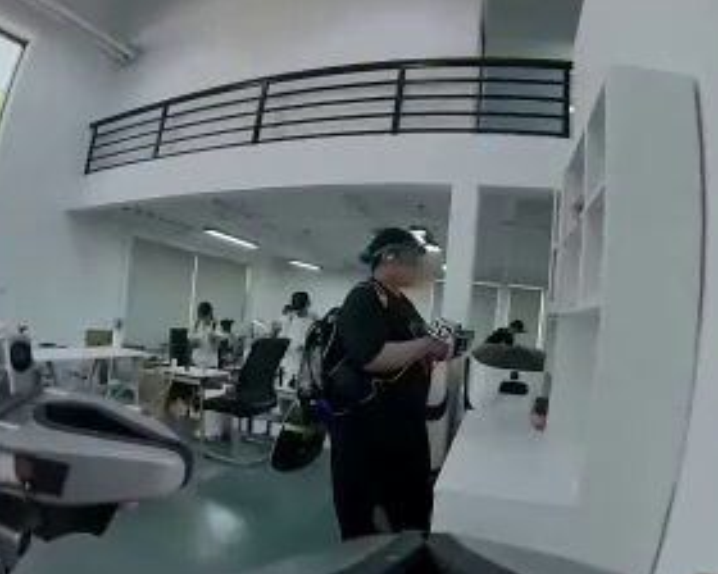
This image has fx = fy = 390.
d_depth(pixel [155, 336], pixel [470, 406]): 3.8m
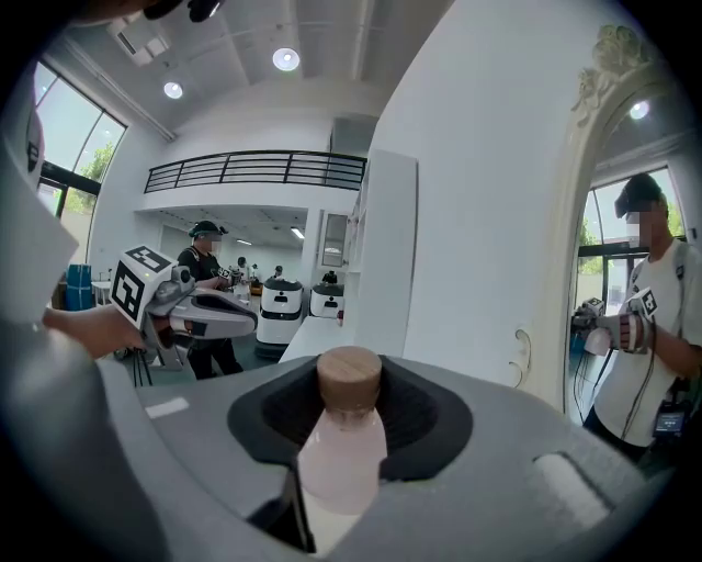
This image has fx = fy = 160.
d_depth(pixel [308, 267], pixel [336, 402]): 2.6m
